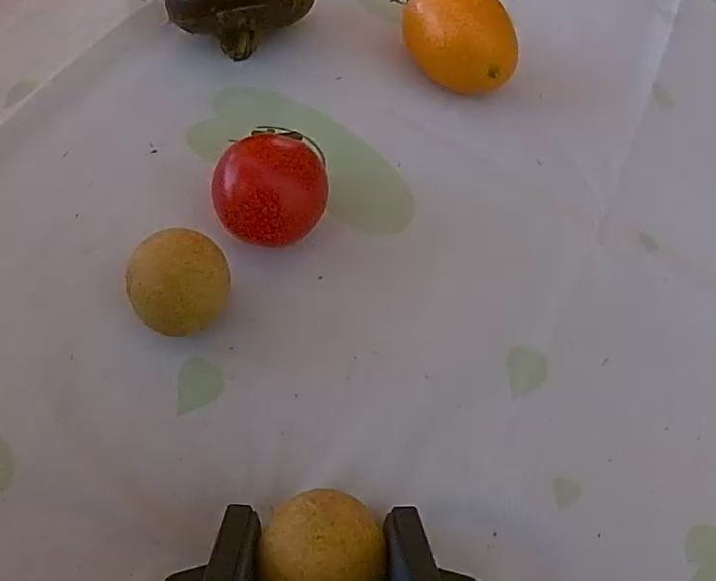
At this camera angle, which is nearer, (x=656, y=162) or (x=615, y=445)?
(x=615, y=445)

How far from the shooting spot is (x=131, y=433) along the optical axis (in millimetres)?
123

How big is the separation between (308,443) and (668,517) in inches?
3.60

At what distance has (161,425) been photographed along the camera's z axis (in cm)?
12.5

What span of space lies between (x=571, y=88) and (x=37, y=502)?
0.660ft

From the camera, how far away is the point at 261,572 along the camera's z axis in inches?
4.01

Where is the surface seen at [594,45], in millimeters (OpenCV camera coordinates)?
(91, -96, 205)

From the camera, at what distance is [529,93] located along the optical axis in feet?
0.613

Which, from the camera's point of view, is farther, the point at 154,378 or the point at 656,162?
the point at 656,162

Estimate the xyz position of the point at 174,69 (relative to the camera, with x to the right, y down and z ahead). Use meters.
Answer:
(-0.057, -0.071, 0.175)

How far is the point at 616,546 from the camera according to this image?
0.403 ft

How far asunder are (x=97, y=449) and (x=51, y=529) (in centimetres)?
2.1

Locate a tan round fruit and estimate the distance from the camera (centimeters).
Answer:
[321,557], 9.9 centimeters

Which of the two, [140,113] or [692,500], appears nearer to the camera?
[692,500]

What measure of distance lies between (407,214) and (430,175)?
0.016 m

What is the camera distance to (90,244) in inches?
5.65

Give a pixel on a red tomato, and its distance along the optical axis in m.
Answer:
(269, 190), 0.135 m

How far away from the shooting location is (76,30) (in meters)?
0.180

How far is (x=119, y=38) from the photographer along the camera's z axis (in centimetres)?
17.9
